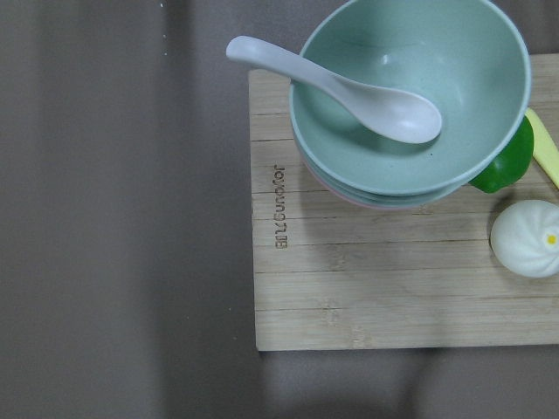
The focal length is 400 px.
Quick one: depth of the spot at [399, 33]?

27.6 centimetres

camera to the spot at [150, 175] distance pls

36.2 centimetres

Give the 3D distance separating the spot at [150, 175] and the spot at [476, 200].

28.2 centimetres

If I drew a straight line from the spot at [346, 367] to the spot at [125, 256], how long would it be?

21.4 centimetres

